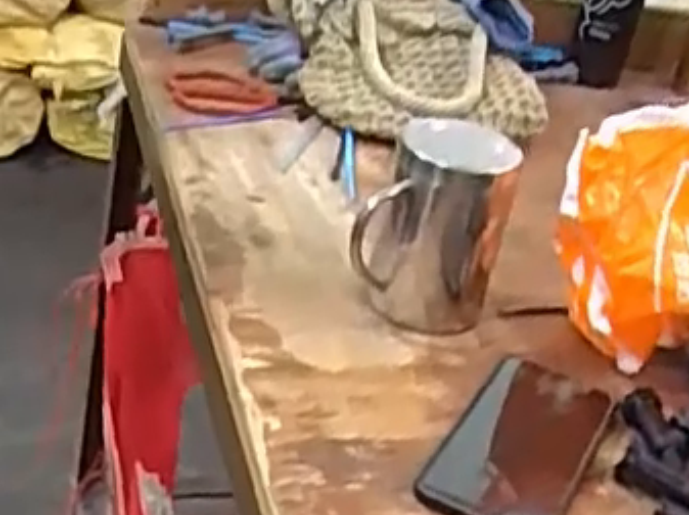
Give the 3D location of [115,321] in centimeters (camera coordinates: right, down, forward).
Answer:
(-22.4, 6.3, 116.4)

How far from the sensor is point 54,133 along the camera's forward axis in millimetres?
2317

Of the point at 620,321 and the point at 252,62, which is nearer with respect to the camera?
the point at 620,321

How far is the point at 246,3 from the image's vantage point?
1.14 metres

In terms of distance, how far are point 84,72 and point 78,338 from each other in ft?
2.09

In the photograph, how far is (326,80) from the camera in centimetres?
100.4

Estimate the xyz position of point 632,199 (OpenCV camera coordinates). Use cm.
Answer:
(16.8, -3.4, 68.5)

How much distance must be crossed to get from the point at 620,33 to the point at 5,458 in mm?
998

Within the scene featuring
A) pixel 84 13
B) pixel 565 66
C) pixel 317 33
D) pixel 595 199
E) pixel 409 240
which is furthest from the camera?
pixel 84 13

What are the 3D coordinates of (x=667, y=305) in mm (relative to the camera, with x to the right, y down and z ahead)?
(188, 28, 686)

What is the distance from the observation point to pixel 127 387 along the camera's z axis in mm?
1210

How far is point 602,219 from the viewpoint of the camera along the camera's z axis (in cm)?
68.3

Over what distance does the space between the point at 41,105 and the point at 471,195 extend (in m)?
1.67

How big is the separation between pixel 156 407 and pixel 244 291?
532 millimetres

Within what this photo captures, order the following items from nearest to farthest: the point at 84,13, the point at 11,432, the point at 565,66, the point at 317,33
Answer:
the point at 317,33 < the point at 565,66 < the point at 11,432 < the point at 84,13

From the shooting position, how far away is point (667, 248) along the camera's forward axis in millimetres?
682

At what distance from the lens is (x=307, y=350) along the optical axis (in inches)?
28.25

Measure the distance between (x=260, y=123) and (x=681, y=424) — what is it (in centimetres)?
46.4

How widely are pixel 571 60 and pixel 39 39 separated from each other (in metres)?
1.26

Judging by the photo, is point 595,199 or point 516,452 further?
point 516,452

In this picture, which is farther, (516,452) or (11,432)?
(11,432)

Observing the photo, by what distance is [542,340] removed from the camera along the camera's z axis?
0.77m

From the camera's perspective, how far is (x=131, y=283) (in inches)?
45.33
